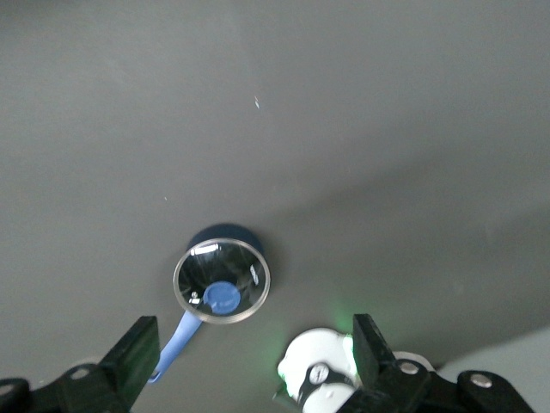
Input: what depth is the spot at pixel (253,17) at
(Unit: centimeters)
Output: The spot at pixel (253,17) lies at roughly 53.5 cm from the camera.
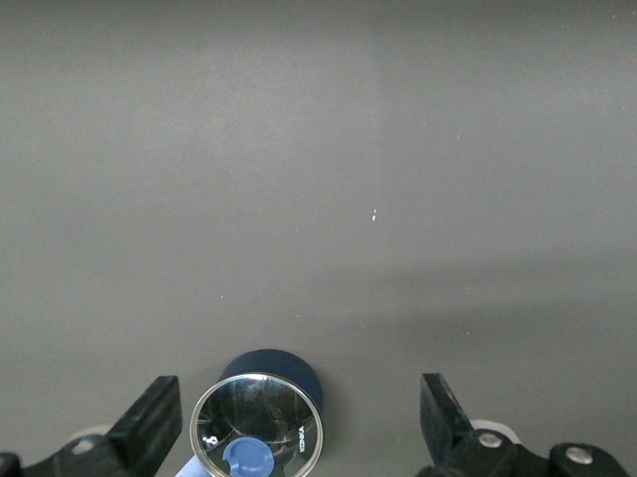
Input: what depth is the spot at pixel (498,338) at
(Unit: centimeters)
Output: The spot at pixel (498,338) lies at roughly 56.8 cm from the camera.
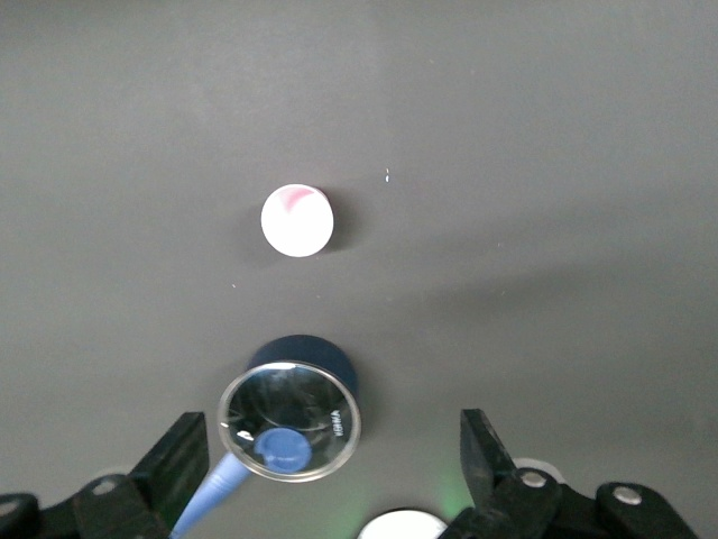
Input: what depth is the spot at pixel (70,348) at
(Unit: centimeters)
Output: The spot at pixel (70,348) lies at roughly 59.2 cm from the camera.
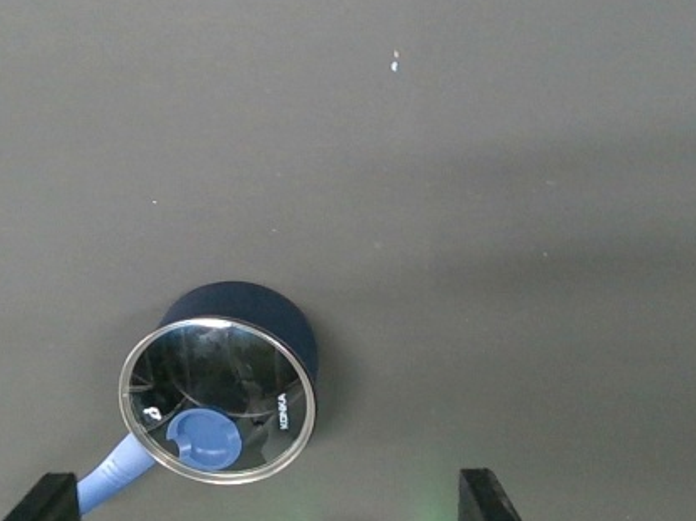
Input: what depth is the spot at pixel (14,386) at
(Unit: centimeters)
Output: The spot at pixel (14,386) lies at roughly 65.4 cm from the camera.
